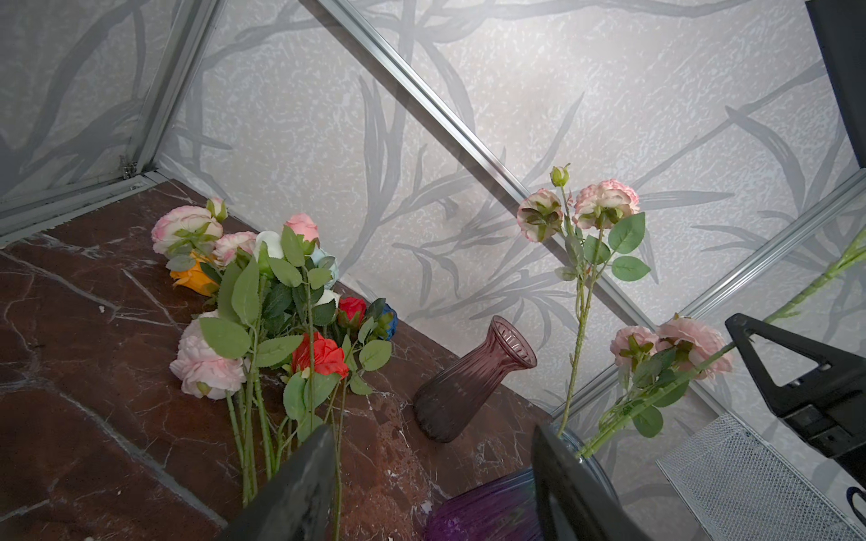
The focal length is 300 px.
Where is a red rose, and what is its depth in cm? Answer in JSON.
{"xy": [326, 350], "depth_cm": 40.0}
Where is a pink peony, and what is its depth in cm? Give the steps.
Location: (212, 374)
Edges: (179, 344), (227, 391)
Apparent span = √((227 - 179)² + (391 - 344)²) = 67 px
Physical span ≈ 6.4 cm
Distance from the camera = focal length × physical span / apparent span = 300 × 6.4 / 67 = 28.7 cm
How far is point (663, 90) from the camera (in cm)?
59.8
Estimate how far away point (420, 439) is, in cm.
50.7
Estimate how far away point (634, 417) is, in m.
0.349
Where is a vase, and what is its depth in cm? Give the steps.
Location: (449, 399)
Edges: (421, 429), (521, 335)
Apparent span = √((521 - 421)² + (429 - 335)²) = 137 px
Physical span ≈ 22.8 cm
Distance from the camera = focal length × physical span / apparent span = 300 × 22.8 / 137 = 49.9 cm
